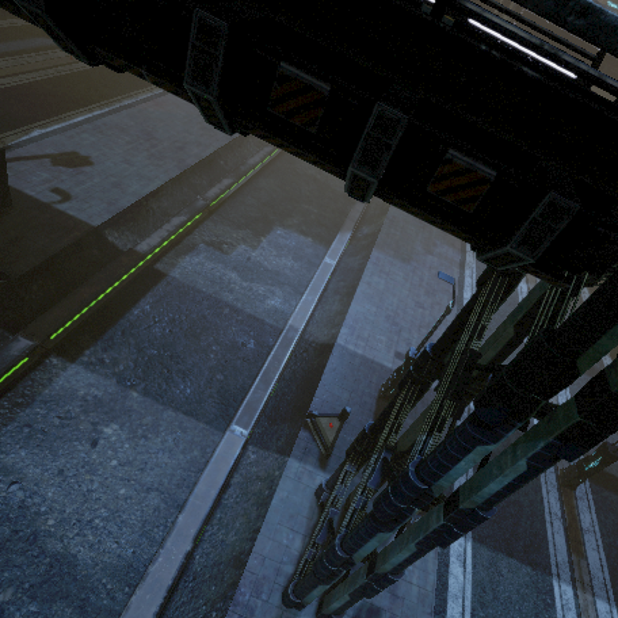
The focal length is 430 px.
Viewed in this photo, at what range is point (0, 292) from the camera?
1430cm

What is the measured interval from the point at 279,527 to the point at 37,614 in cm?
526

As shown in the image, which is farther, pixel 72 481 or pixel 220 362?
pixel 220 362

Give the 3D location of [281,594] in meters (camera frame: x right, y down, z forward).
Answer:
(-0.58, 6.72, 10.82)

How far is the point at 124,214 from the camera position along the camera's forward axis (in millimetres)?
18449

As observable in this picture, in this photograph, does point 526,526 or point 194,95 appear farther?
point 526,526

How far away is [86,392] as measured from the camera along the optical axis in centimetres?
1397

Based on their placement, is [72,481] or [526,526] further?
[526,526]

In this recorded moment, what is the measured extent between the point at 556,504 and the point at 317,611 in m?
9.51

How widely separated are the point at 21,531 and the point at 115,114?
19.6 metres

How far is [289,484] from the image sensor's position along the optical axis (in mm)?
12646

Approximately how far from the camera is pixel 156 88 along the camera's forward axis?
87.5 feet

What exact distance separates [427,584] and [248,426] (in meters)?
6.66

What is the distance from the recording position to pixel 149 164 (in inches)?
829

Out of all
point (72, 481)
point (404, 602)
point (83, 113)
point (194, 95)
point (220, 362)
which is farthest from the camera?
point (83, 113)

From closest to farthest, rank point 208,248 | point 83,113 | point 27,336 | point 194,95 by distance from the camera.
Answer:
point 194,95, point 27,336, point 208,248, point 83,113

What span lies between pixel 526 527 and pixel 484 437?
37.7ft

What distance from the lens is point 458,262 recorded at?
79.6 ft

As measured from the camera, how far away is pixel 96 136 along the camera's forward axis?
21.3m

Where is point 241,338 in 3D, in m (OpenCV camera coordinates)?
(-2.46, 1.07, 17.10)

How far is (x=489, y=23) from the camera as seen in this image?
89.9 inches

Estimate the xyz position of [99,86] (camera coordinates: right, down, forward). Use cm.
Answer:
(-1130, -1227, 2461)

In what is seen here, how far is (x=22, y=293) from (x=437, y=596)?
49.9 feet
